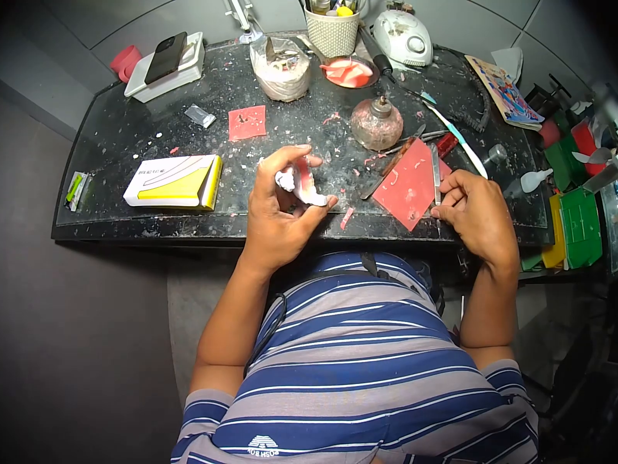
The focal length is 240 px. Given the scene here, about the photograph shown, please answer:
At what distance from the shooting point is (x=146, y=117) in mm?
379

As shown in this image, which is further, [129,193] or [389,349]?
[129,193]

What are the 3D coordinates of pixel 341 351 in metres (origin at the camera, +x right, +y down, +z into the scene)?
(0.039, 0.140, 0.253)

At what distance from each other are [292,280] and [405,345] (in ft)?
0.681

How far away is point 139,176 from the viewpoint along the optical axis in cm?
30.4

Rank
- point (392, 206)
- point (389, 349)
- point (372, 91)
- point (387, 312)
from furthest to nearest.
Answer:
point (372, 91)
point (392, 206)
point (387, 312)
point (389, 349)

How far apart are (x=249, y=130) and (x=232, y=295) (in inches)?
10.05

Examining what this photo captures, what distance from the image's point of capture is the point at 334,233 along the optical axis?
12.71 inches

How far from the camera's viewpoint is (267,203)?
237 millimetres

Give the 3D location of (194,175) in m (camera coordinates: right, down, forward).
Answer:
(-0.158, -0.081, 0.298)

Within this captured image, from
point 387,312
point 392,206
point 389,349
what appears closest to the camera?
point 389,349

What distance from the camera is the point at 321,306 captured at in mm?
307

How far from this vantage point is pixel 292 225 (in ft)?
0.858

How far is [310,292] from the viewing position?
33.5cm

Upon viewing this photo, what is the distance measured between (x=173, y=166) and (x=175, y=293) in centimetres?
96.4

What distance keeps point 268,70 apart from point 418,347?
429 millimetres

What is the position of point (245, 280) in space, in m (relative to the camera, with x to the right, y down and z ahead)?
(-0.080, 0.061, 0.287)

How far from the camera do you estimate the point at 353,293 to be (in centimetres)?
30.6

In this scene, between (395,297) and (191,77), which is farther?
(191,77)

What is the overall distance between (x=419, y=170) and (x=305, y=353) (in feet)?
0.977

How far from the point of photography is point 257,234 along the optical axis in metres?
0.254

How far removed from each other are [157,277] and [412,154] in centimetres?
124.2

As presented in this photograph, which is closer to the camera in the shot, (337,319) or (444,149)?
(337,319)
